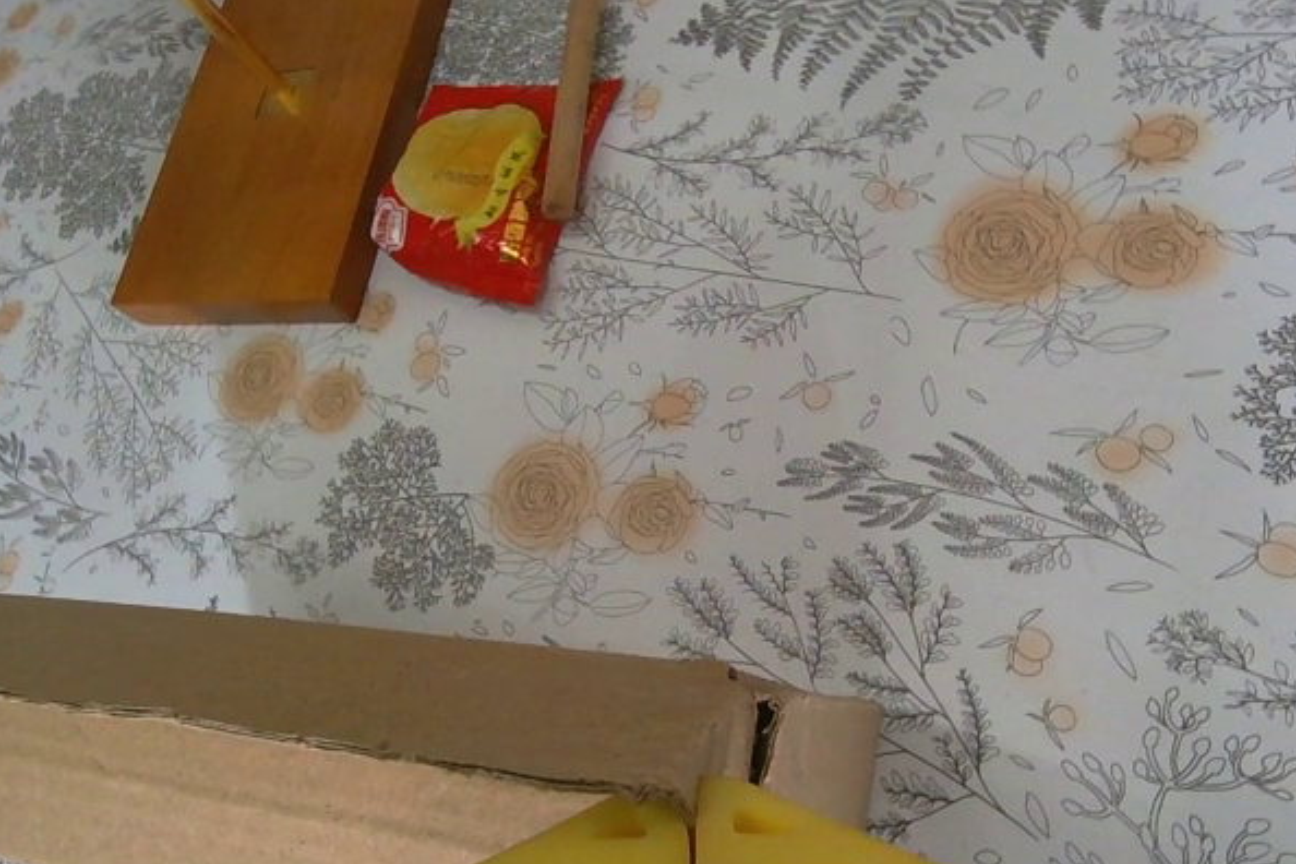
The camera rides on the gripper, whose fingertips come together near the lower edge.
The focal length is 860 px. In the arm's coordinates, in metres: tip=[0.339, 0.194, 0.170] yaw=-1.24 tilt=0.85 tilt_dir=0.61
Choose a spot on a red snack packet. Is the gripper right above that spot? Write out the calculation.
Red snack packet: pixel (483, 188)
Where the gripper would land: (856, 826)
Offset right in the picture ≈ -0.115 m
Offset up in the picture ≈ 0.225 m
Picture right, in the arm's axes = (cos(yaw), sin(yaw)) = (cos(-1.24), sin(-1.24)) = (0.325, -0.946)
Picture up, in the arm's axes = (-sin(yaw), cos(yaw)) = (0.946, 0.325)
Move = offset right × picture right + offset up × picture up = -0.115 × (0.325, -0.946) + 0.225 × (0.946, 0.325) = (0.175, 0.182) m
New position = tip + move = (0.339, 0.194) + (0.175, 0.182) = (0.514, 0.376) m
Length of the move = √(0.175² + 0.182²) = 0.252 m
Lined up (within 0.02 m)? 0.252 ≥ 0.02, so no
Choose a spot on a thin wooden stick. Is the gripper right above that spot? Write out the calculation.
Thin wooden stick: pixel (570, 88)
Where the gripper would land: (856, 826)
Offset right in the picture ≈ -0.081 m
Offset up in the picture ≈ 0.263 m
Picture right, in the arm's axes = (cos(yaw), sin(yaw)) = (cos(-1.24), sin(-1.24)) = (0.325, -0.946)
Picture up, in the arm's axes = (-sin(yaw), cos(yaw)) = (0.946, 0.325)
Move = offset right × picture right + offset up × picture up = -0.081 × (0.325, -0.946) + 0.263 × (0.946, 0.325) = (0.222, 0.162) m
New position = tip + move = (0.339, 0.194) + (0.222, 0.162) = (0.561, 0.356) m
Length of the move = √(0.222² + 0.162²) = 0.275 m
Lined up (within 0.02 m)? 0.275 ≥ 0.02, so no
